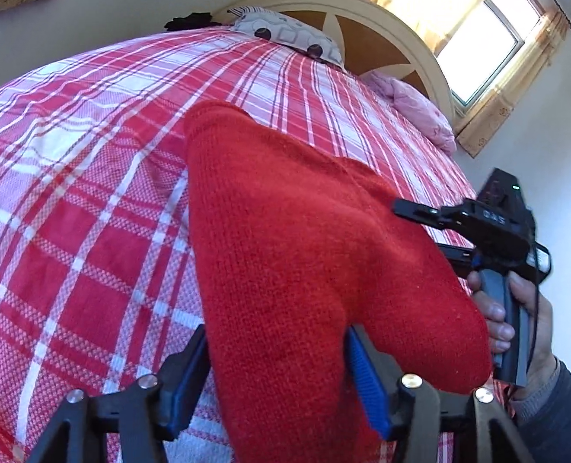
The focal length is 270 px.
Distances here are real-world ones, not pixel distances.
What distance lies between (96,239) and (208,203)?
72mm

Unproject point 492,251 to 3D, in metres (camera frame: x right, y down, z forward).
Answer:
(0.175, 0.010, 0.174)

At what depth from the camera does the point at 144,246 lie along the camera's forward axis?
5.44 inches

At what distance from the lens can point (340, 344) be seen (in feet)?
0.334

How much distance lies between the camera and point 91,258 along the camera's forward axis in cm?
11.6

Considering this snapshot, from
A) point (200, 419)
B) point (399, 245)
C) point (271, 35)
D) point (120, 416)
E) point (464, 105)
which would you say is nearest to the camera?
point (120, 416)

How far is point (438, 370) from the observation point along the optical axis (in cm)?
12.0

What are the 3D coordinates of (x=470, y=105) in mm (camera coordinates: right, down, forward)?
(1375, -990, 1458)

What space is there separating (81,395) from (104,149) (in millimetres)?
182

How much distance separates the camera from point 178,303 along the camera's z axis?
0.420 feet

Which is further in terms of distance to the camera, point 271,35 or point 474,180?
point 474,180

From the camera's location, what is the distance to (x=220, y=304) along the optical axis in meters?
0.100

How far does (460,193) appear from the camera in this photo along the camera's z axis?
0.769m

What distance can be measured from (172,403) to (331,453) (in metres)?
0.064

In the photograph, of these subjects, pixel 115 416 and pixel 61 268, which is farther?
pixel 61 268

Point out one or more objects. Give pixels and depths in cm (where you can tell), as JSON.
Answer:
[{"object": "red knitted garment", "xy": [294, 249], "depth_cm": 11.7}, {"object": "spotted pillow", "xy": [285, 33]}, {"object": "pink pillow", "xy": [410, 106], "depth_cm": 113.4}, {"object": "red-and-white plaid bed", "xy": [70, 210], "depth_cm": 12.3}]

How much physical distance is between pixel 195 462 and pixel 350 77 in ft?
4.872

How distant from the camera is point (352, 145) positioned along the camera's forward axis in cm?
41.8
